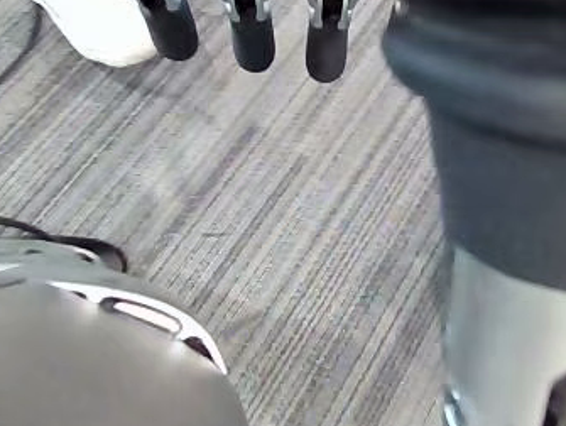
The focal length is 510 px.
the spot at pixel (x=267, y=303) camera distance: 59.1 cm
distance the spot at pixel (x=261, y=88) to the spot at pixel (x=247, y=0): 45.4 cm
the spot at pixel (x=335, y=237) z distance from camera: 61.1 cm
deeper of the spot at pixel (x=247, y=0) and the spot at pixel (x=261, y=88): the spot at pixel (x=261, y=88)
range offset the spot at pixel (x=71, y=234) behind the spot at pixel (x=507, y=56): 52.7 cm
